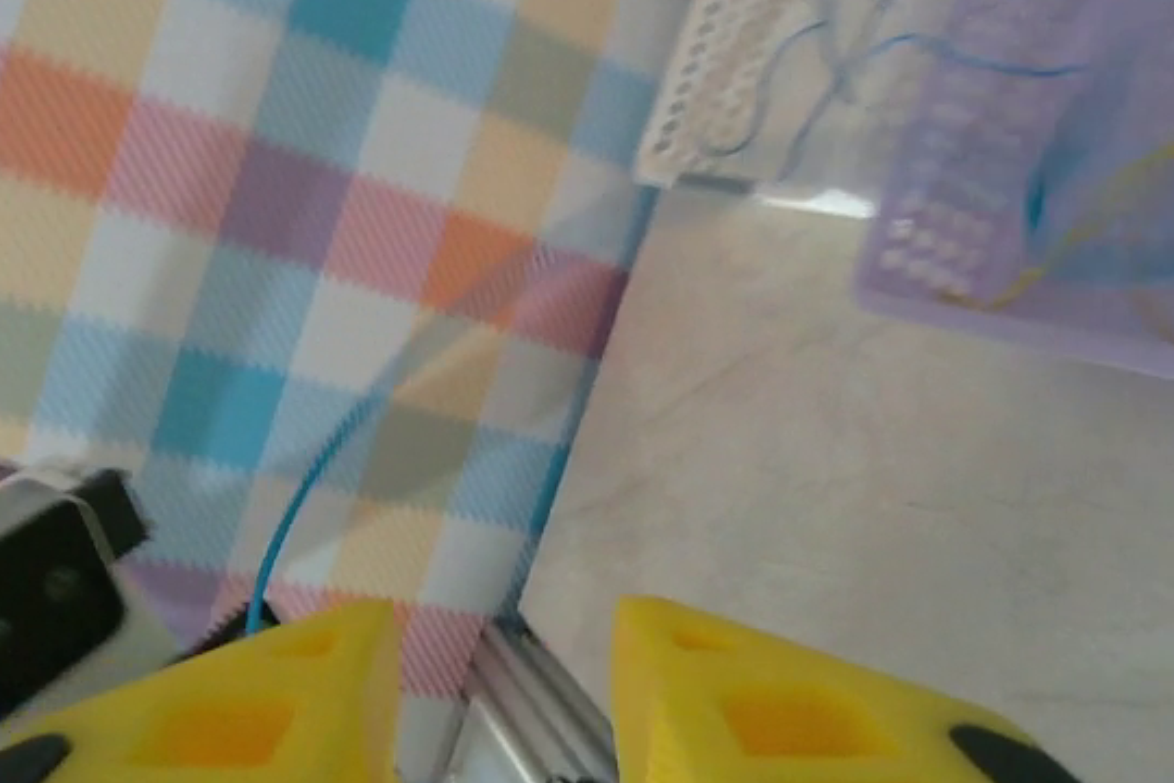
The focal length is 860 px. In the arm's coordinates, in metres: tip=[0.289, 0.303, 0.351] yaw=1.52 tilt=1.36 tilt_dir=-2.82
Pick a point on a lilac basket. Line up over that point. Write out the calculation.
Lilac basket: pixel (1035, 207)
Going straight down, the gripper lands: right of the picture
Error right in the picture ≈ -0.034 m
Error up in the picture ≈ 0.274 m
Picture right, in the arm's axes = (cos(yaw), sin(yaw)) = (cos(1.52), sin(1.52)) = (0.051, 0.999)
Picture up, in the arm's axes = (-sin(yaw), cos(yaw)) = (-0.999, 0.051)
Move = error right * picture right + error up * picture up = -0.034 * (0.051, 0.999) + 0.274 * (-0.999, 0.051) = (-0.275, -0.020) m
New position = tip + move = (0.289, 0.303) + (-0.275, -0.020) = (0.014, 0.283) m
Distance to move = sqrt((-0.275)^2 + (-0.020)^2) = 0.276 m
Lined up already (within 0.02 m)? 0.276 >= 0.02, so no
